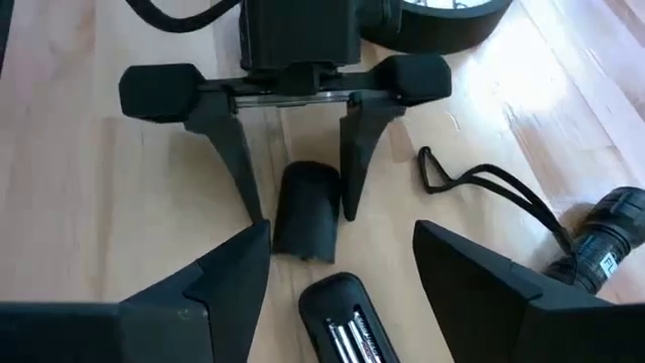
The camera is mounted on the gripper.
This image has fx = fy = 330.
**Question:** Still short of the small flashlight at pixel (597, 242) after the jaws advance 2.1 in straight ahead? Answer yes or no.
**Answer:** Yes.

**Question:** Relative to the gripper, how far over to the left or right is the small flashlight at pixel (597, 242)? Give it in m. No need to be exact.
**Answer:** 0.17 right

